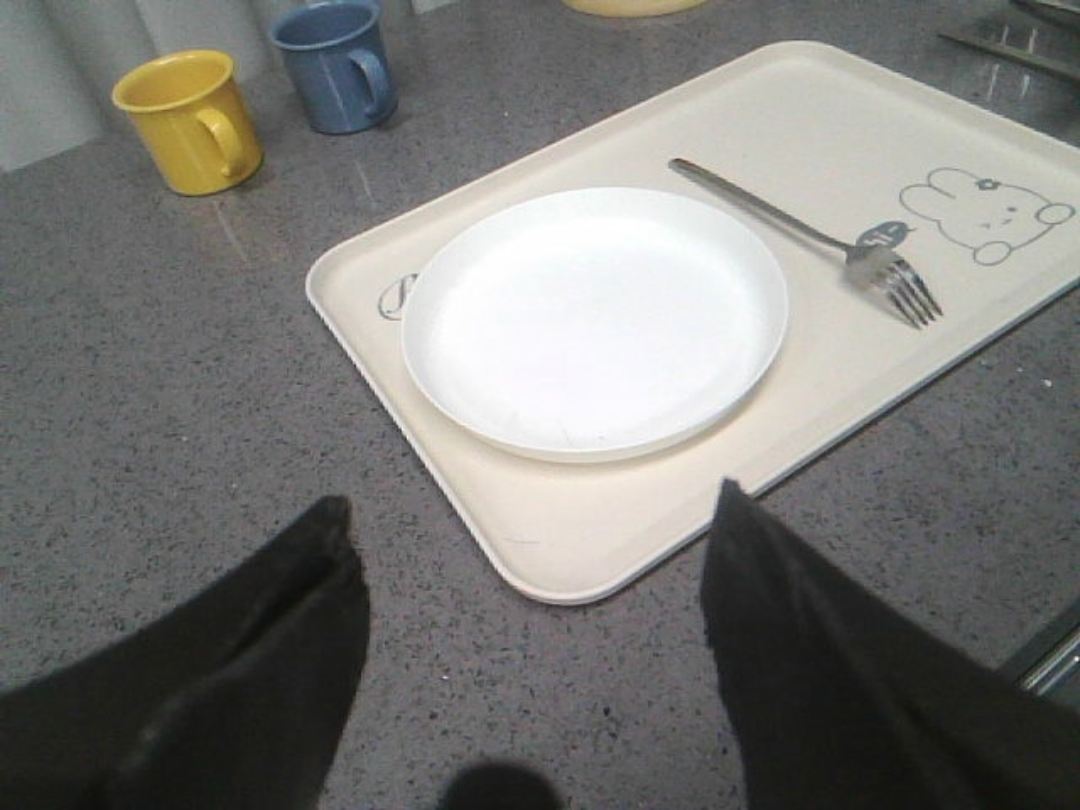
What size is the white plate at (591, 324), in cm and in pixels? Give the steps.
True span ~ 17.9 cm
Opposite edges: (404, 342), (787, 307)
Span in pixels = sqrt((787 - 404)**2 + (342 - 307)**2) = 385 px
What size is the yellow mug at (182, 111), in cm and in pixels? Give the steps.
True span ~ 9.3 cm
Opposite edges: (164, 55), (210, 193)
Span in pixels = sqrt((210 - 164)**2 + (193 - 55)**2) = 145 px
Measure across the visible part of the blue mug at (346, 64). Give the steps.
True span ~ 6.7 cm
Opposite edges: (289, 75), (386, 58)
Span in pixels = sqrt((386 - 289)**2 + (75 - 58)**2) = 98 px
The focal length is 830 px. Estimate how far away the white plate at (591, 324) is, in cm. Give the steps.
Depth = focal length * true span / span in pixels = 830 * 17.9 / 385 = 38.6 cm
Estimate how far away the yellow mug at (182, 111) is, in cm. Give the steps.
Depth = focal length * true span / span in pixels = 830 * 9.3 / 145 = 53.2 cm
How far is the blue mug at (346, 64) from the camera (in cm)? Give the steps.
Depth = focal length * true span / span in pixels = 830 * 6.7 / 98 = 56.7 cm
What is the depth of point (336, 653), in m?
0.10
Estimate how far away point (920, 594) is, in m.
0.29
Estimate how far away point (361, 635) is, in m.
0.11
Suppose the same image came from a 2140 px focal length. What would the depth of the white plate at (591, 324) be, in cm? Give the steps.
Depth = focal length * true span / span in pixels = 2140 * 17.9 / 385 = 99.5 cm
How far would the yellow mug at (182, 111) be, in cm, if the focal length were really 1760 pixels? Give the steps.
Depth = focal length * true span / span in pixels = 1760 * 9.3 / 145 = 112.9 cm
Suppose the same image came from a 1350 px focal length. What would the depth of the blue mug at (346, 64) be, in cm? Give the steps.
Depth = focal length * true span / span in pixels = 1350 * 6.7 / 98 = 92.3 cm
